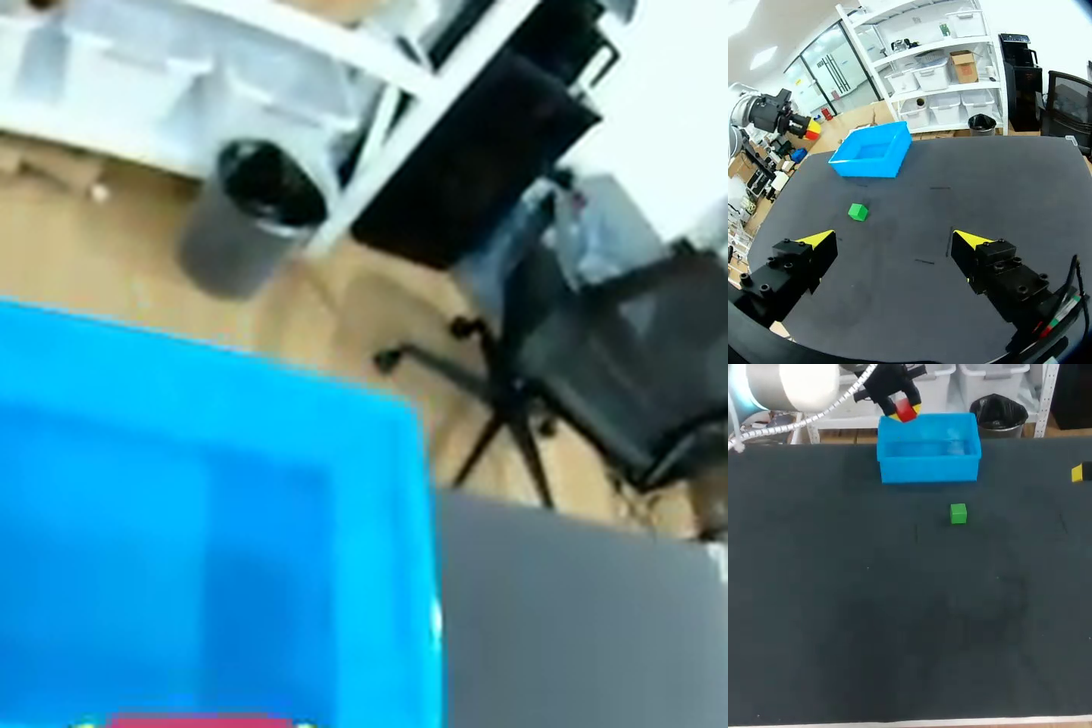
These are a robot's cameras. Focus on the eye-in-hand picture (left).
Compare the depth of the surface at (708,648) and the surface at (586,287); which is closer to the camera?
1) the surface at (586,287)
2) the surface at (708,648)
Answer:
2
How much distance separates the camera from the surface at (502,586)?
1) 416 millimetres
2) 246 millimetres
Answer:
1
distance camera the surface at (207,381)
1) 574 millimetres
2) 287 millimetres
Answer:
2
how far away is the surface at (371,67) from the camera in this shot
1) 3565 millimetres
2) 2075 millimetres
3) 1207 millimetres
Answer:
3
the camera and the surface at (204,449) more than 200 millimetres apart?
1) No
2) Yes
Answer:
2
